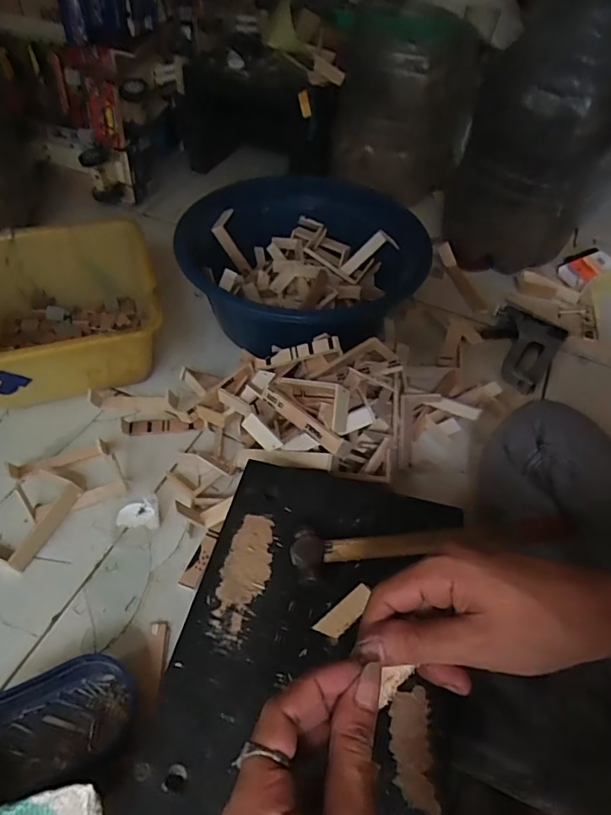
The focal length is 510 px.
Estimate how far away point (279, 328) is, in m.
0.708
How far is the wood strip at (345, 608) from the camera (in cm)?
39.6
